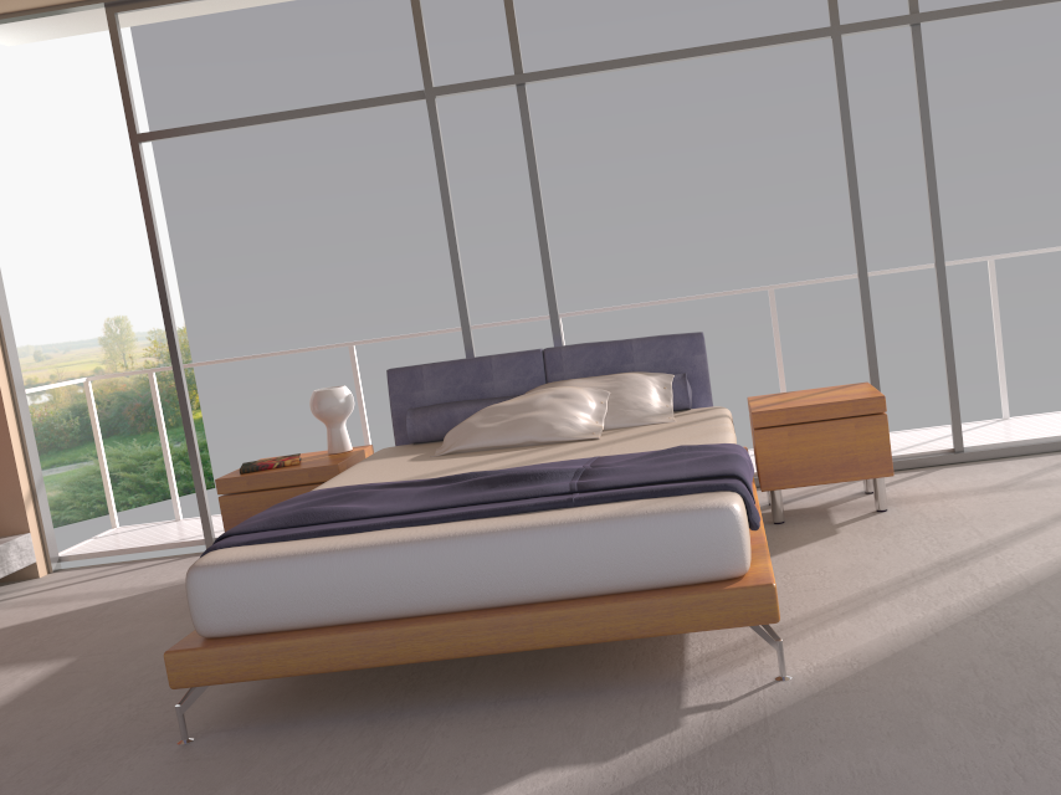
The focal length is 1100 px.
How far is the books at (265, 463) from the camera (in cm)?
560.3
